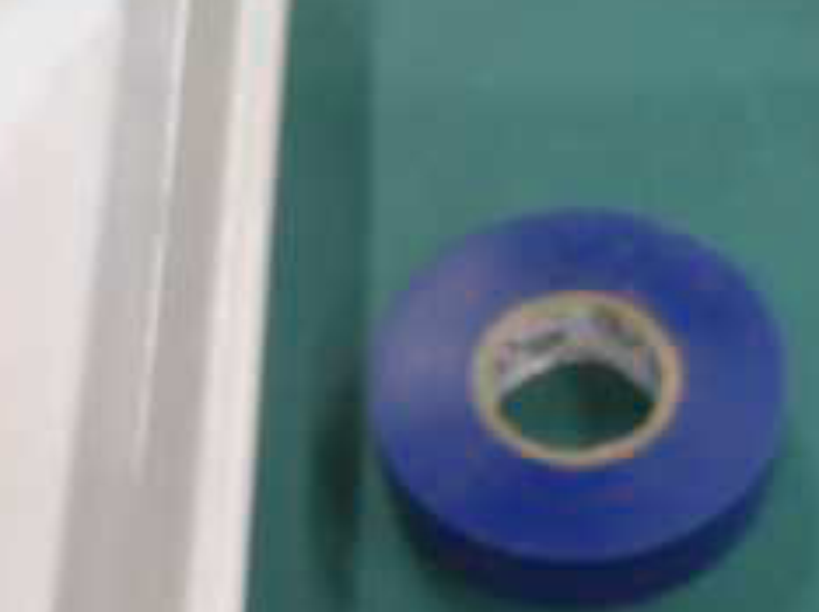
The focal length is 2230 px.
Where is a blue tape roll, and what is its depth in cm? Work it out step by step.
Position in the image: (614, 522)
Opposite edges: (372, 407), (782, 407)
Size in pixels = 782 - 372 = 410 px
True size ~ 7.3 cm
Distance = focal length * true size / size in pixels = 2230 * 7.3 / 410 = 39.7 cm
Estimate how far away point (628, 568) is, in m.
0.387
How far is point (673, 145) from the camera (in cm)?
44.6
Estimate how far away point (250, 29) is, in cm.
41.2
